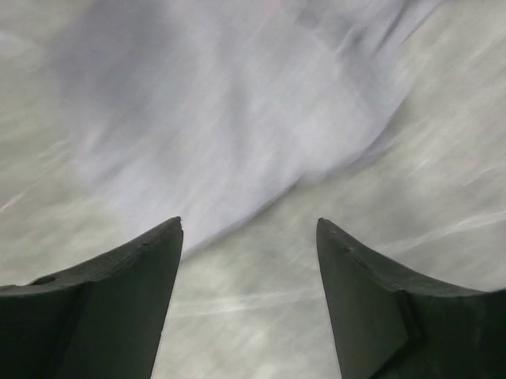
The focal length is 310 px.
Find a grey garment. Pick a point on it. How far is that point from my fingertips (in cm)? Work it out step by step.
Where the fingertips would meet: pixel (248, 226), depth ≈ 14.9 cm
Grey garment: pixel (206, 106), depth ≈ 22.7 cm
Ahead = object depth - fingertip depth = 22.7 - 14.9 = 7.8 cm
Right of the fingertips ≈ -3.3 cm
Down from the fingertips ≈ -7.8 cm
Distance = √(ahead² + right² + down²) = √(7.8² + (-3.3)² + (-7.8)²) = 11.5 cm
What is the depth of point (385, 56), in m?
0.201
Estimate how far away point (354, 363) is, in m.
0.088
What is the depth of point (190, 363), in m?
0.276
